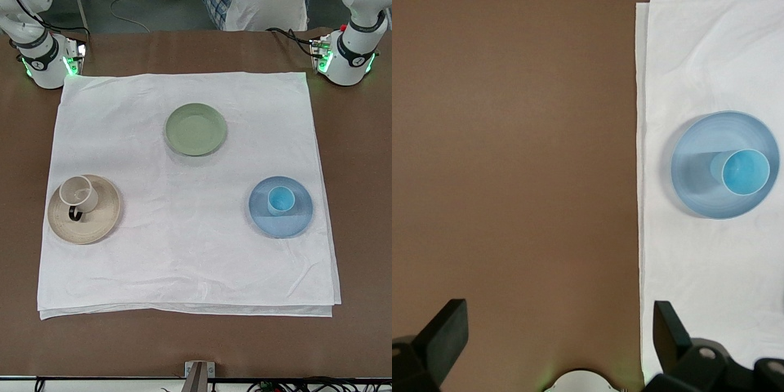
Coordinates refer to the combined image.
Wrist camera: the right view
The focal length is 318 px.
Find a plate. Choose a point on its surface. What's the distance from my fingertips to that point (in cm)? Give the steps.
Where the fingertips would meet: at (560, 319), depth ~ 16.4 cm
Plate: at (696, 175), depth ~ 59.6 cm
Forward = object depth - fingertip depth = 59.6 - 16.4 = 43.2 cm
Right of the fingertips ~ 23.0 cm
Down from the fingertips ~ -10.8 cm
Distance = sqrt(forward**2 + right**2 + down**2) = sqrt(43.2**2 + 23.0**2 + (-10.8)**2) = 50.1 cm
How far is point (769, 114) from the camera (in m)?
0.574
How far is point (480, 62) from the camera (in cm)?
57.9
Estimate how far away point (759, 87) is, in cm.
56.5
